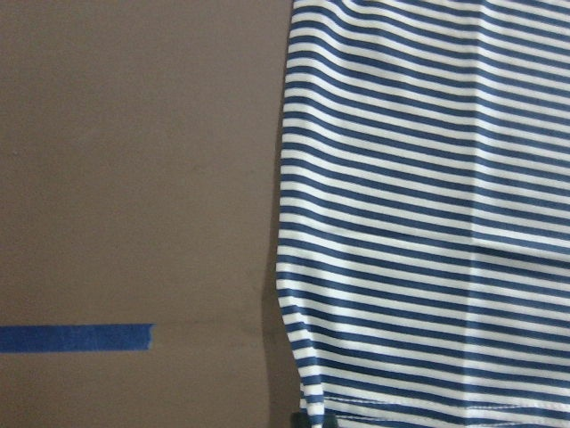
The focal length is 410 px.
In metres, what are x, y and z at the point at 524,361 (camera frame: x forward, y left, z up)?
(0.175, -0.101, -0.062)

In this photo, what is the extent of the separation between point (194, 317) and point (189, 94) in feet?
0.296

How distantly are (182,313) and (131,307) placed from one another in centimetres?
2.0

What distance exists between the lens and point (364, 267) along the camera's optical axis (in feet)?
0.561

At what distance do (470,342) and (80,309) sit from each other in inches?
6.21

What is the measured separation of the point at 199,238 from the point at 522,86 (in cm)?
15.8

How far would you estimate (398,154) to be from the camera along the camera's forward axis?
0.178 meters

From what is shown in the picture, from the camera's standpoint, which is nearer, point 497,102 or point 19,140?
point 19,140

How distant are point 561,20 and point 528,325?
14.2 cm

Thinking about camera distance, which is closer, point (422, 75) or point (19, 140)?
point (19, 140)

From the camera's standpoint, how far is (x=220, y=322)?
0.164 metres

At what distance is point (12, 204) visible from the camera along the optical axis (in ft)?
0.523

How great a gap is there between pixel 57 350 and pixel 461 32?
0.709 ft

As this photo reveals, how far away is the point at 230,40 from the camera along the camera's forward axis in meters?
0.173

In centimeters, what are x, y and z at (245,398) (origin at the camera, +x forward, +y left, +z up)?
(16.3, 1.6, -7.1)

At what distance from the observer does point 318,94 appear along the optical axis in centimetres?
17.5

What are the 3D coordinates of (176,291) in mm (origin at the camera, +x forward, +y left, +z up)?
(163, 43, -29)

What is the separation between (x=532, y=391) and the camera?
17.5 cm

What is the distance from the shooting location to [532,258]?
17.8cm

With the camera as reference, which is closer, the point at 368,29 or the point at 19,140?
the point at 19,140

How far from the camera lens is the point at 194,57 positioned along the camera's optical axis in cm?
17.1
